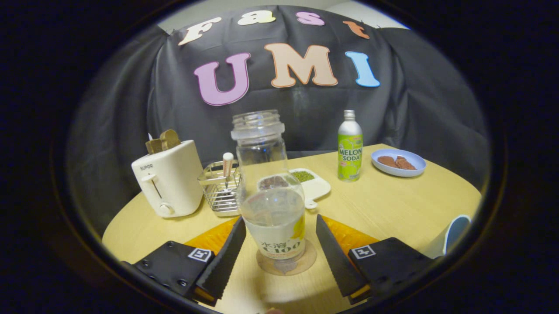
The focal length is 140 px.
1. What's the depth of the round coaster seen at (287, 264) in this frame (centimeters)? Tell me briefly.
The round coaster seen at (287, 264) sits 13.5 centimeters from the camera.
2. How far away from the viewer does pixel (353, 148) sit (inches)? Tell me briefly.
The depth of pixel (353, 148) is 11.4 inches.
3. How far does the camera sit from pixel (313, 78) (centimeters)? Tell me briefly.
Along the camera's viewing axis, pixel (313, 78) is 55.1 centimeters out.
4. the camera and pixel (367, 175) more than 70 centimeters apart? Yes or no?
no
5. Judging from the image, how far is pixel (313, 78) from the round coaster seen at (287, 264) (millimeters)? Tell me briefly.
The distance of pixel (313, 78) from the round coaster seen at (287, 264) is about 743 millimeters.
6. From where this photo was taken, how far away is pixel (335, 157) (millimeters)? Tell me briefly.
Pixel (335, 157) lies at roughly 488 millimeters from the camera.
